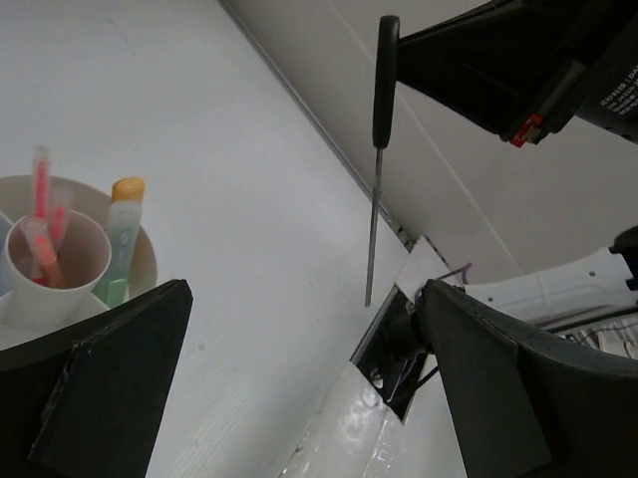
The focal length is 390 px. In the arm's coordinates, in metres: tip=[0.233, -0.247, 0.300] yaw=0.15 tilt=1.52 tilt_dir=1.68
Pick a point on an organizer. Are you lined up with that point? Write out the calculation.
Organizer: at (92, 201)
Going straight down, the gripper lands at: (102, 413)
Error right in the image: about -0.073 m
Error up in the image: about 0.142 m
Image right, in the arm's axes = (cos(yaw), sin(yaw)) = (cos(0.15), sin(0.15)) = (0.989, 0.149)
Image up, in the arm's axes = (-sin(yaw), cos(yaw)) = (-0.149, 0.989)
Move = error right * image right + error up * image up = -0.073 * (0.989, 0.149) + 0.142 * (-0.149, 0.989) = (-0.093, 0.130) m
Goal = tip + move = (0.233, -0.247) + (-0.093, 0.130) = (0.140, -0.117) m
Length of the move = sqrt((-0.093)^2 + 0.130^2) = 0.160 m
Lined up (within 0.02 m)? 0.160 >= 0.02, so no
